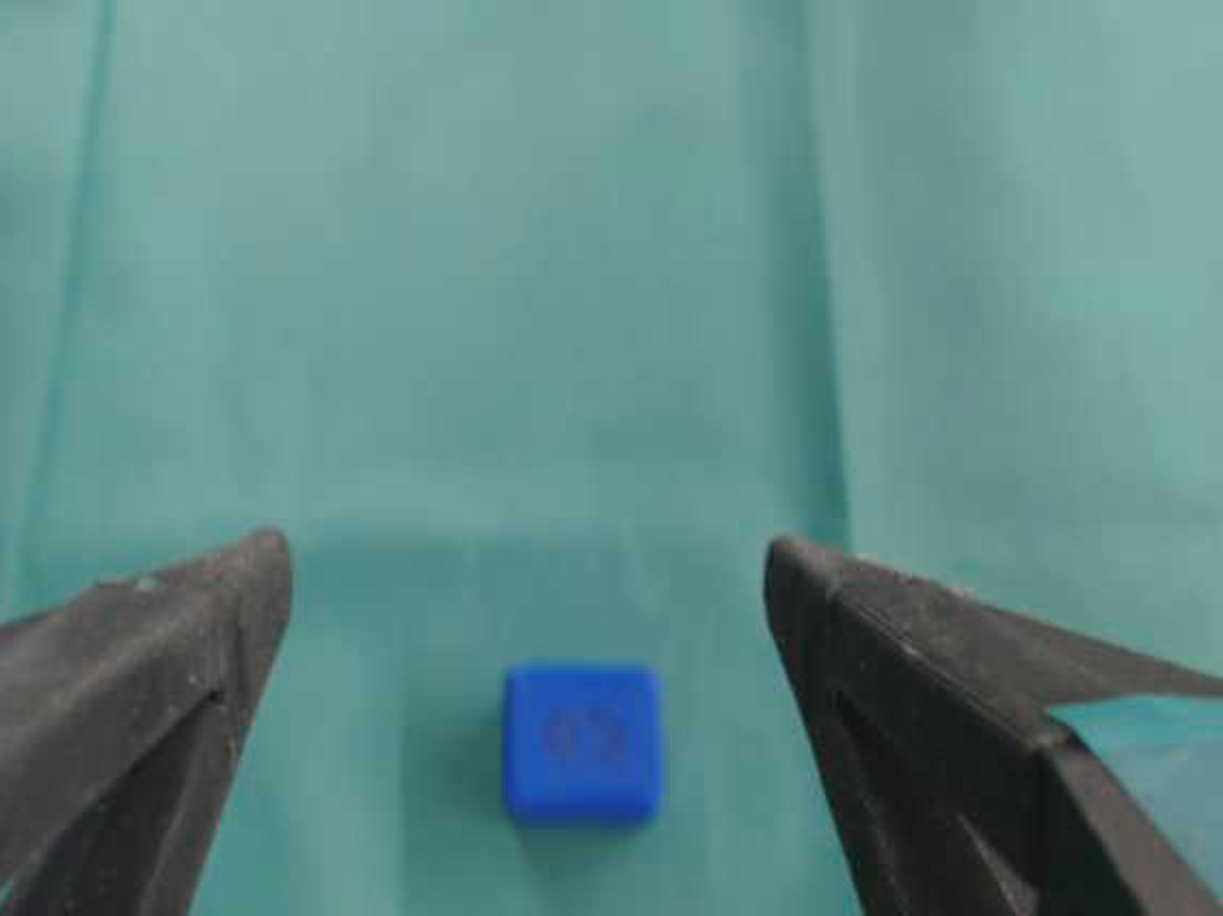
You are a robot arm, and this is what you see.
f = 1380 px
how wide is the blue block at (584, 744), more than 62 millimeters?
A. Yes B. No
B. No
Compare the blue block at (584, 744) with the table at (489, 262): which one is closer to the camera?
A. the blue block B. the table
A. the blue block
